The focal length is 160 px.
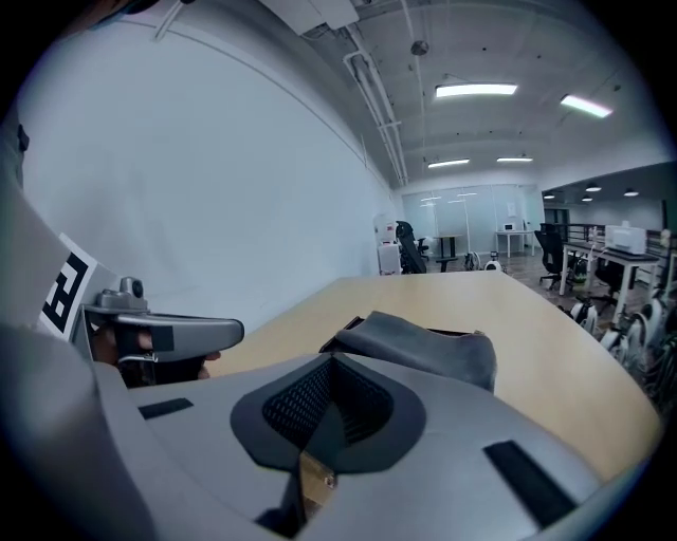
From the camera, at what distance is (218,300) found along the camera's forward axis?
451 mm

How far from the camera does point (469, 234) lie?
3728mm

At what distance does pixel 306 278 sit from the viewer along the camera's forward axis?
2.863 ft

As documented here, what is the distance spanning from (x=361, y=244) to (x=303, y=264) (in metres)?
0.970

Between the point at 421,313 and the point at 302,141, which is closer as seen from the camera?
the point at 421,313

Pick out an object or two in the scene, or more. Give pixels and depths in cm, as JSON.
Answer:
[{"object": "grey cover", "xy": [423, 343], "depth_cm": 22.4}]

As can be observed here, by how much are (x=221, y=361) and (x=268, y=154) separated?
2.899ft

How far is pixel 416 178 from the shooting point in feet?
13.537

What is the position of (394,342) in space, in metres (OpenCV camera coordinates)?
(0.091, 0.119, 0.241)

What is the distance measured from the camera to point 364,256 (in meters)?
1.736

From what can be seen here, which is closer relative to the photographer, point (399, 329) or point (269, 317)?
point (399, 329)

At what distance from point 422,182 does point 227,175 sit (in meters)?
5.180

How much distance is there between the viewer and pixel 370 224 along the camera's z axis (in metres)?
2.070

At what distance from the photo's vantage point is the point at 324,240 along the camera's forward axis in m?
1.053

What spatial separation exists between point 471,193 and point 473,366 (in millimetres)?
5484

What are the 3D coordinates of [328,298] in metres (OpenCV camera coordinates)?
(-0.051, 0.144, 0.814)

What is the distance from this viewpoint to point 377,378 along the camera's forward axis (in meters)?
0.068

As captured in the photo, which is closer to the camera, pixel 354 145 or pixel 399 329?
pixel 399 329
